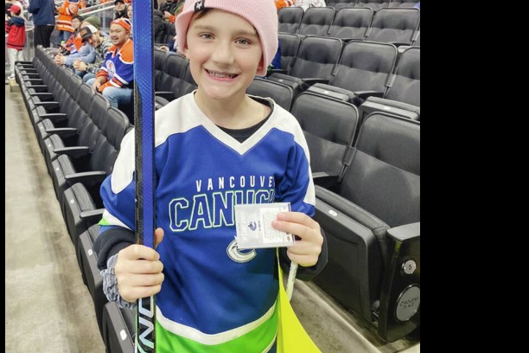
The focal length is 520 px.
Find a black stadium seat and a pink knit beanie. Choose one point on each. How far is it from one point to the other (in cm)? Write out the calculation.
Black stadium seat: pixel (377, 227), depth ≈ 164.7 cm
Pink knit beanie: pixel (236, 3), depth ≈ 106.0 cm
Offset in the image plane ≈ 76.5 cm
Depth offset = 164.7 − 106.0 = 58.7 cm
Total distance = √(offset in the image plane² + depth offset²) = √(76.5² + 58.7²) = 96.4 cm
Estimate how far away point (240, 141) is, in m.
1.161
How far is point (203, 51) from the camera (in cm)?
109.5
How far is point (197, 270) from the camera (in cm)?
113.7
